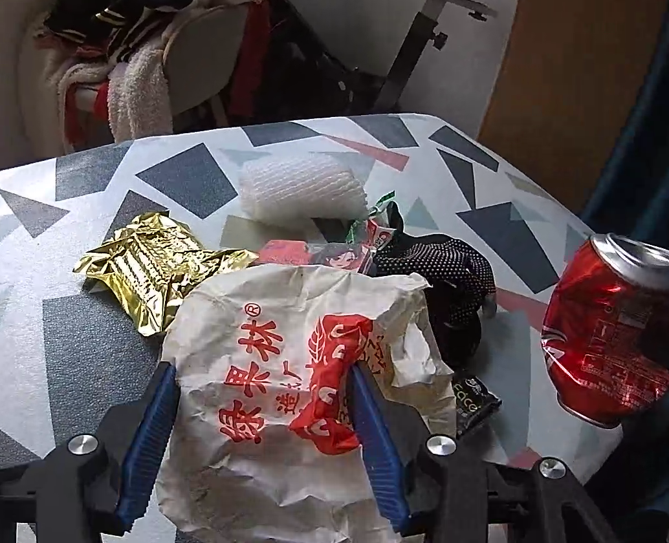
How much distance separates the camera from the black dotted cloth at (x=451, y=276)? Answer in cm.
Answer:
30.8
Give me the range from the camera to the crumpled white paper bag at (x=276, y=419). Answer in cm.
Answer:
11.0
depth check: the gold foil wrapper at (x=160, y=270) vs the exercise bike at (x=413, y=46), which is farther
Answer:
exercise bike
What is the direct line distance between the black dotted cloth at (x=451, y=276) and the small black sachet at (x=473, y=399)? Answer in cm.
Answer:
9.6
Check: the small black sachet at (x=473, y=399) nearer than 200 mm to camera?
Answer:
no
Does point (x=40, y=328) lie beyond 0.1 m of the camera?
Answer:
yes
